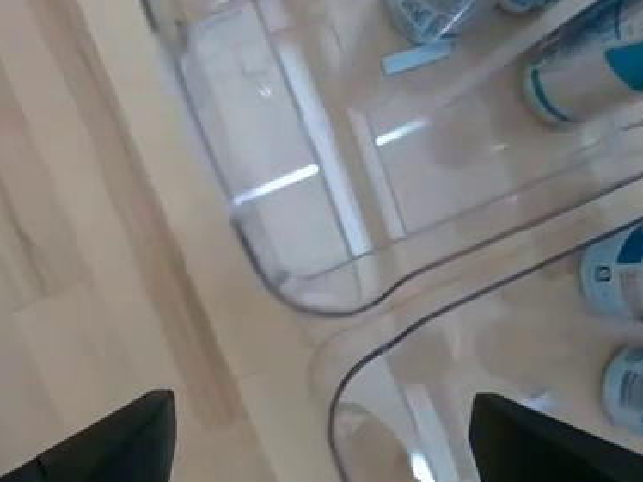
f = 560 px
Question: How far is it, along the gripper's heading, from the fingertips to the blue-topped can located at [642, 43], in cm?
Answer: 15.4

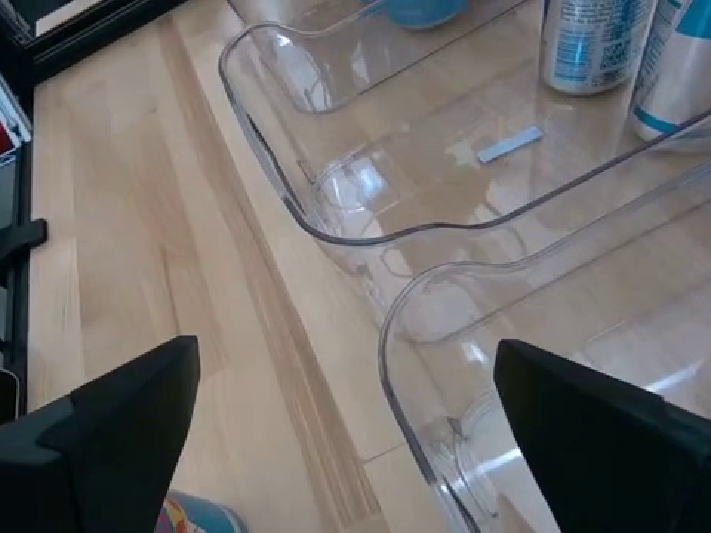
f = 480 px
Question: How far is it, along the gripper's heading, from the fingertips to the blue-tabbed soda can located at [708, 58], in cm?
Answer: 12.7

